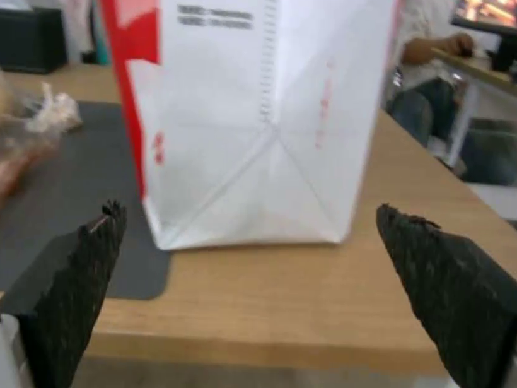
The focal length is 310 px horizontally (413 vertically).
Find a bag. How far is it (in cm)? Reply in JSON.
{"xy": [260, 106], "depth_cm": 26.1}
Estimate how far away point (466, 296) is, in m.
0.083
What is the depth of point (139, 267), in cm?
28.5
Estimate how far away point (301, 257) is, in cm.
30.9
